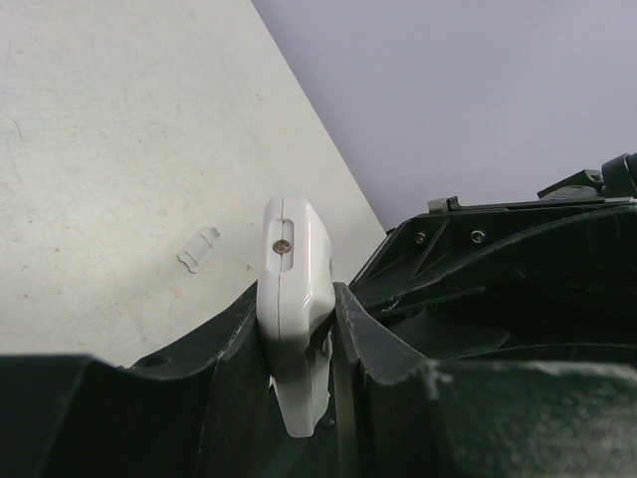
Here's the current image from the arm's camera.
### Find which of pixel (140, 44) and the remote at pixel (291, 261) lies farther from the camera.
Pixel (140, 44).

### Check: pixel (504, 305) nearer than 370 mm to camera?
Yes.

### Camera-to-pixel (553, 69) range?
627 mm.

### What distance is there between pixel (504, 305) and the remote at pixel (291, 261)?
106 mm.

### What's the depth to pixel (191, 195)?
401 mm.

